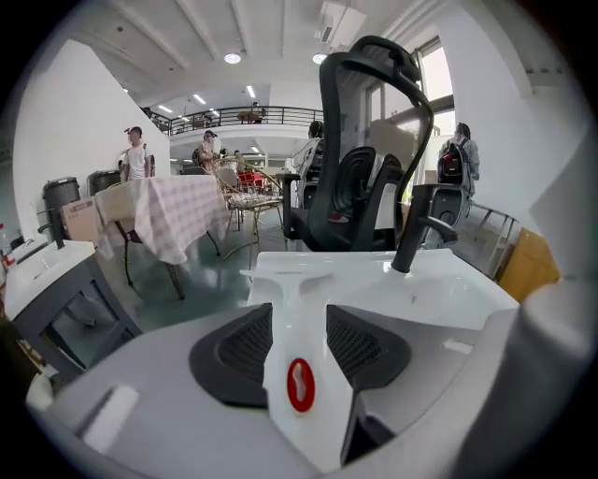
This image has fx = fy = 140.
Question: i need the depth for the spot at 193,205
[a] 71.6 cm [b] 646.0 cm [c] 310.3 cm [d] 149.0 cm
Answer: [a]

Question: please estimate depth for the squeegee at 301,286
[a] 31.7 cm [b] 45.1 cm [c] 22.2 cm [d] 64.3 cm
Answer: [c]

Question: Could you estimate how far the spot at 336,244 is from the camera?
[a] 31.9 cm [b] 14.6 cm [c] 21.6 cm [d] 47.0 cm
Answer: [d]

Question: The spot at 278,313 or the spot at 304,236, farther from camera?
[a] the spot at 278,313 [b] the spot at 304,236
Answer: [b]

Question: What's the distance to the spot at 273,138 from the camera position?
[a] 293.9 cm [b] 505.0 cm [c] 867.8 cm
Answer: [b]

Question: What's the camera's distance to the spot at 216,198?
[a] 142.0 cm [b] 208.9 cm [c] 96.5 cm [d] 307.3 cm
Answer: [c]

